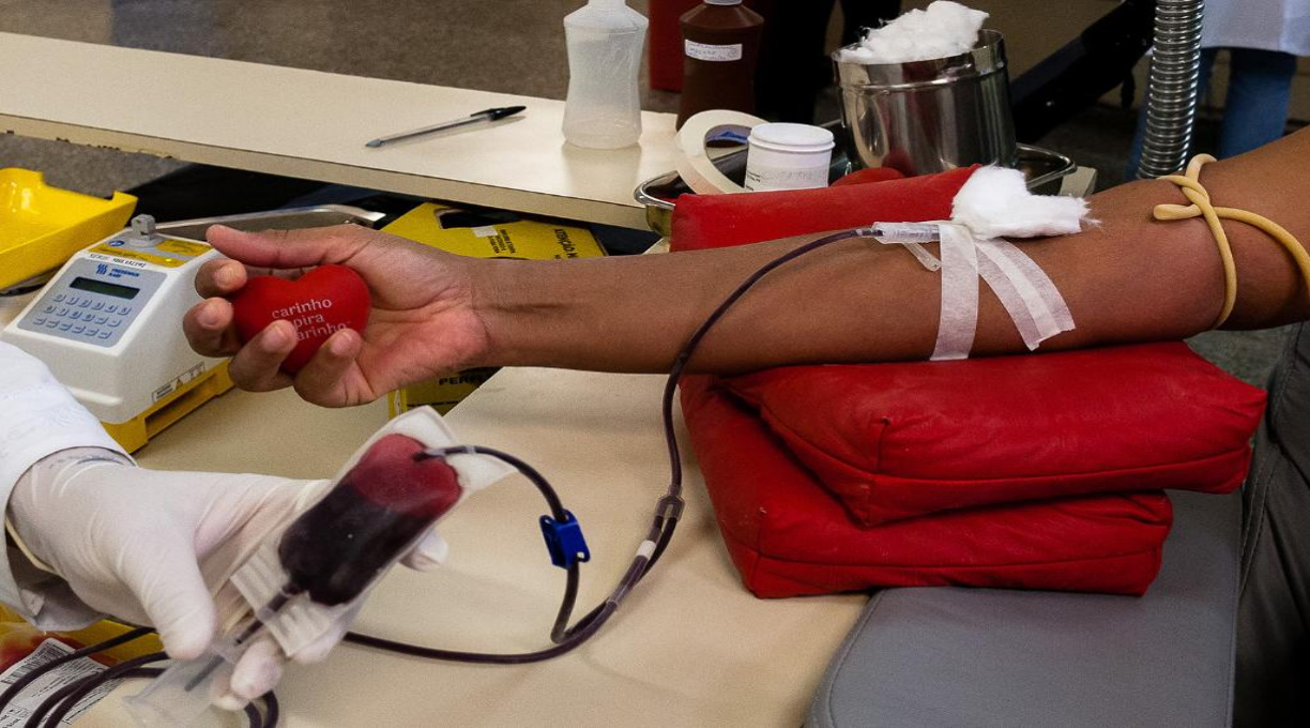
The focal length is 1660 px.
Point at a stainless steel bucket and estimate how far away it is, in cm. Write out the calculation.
Location: (929, 110)
Edges: (842, 119), (1009, 104)
Size in pixels = sqrt((1009 - 842)^2 + (119 - 104)^2) = 168 px
Physical size: about 11.0 cm
Depth = focal length * physical size / size in pixels = 1660 * 11.0 / 168 = 108.7 cm
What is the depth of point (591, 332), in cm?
92.2
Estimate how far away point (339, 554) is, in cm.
70.2
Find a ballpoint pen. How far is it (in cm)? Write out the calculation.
Location: (451, 124)
Edges: (364, 145), (526, 106)
Size in pixels = sqrt((526 - 364)^2 + (145 - 106)^2) = 167 px
Physical size: about 13.5 cm
Depth = focal length * physical size / size in pixels = 1660 * 13.5 / 167 = 134.2 cm
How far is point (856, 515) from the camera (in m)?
0.800
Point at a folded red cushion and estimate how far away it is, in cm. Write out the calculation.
Location: (1010, 428)
Edges: (719, 385), (1258, 421)
Size in pixels = sqrt((1258 - 719)^2 + (421 - 385)^2) = 540 px
Physical size: about 25.9 cm
Depth = focal length * physical size / size in pixels = 1660 * 25.9 / 540 = 79.6 cm
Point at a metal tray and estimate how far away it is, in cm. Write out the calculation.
Location: (735, 168)
Edges: (633, 195), (1074, 164)
Size in pixels = sqrt((1074 - 633)^2 + (195 - 164)^2) = 442 px
Physical size: about 31.2 cm
Depth = focal length * physical size / size in pixels = 1660 * 31.2 / 442 = 117.2 cm
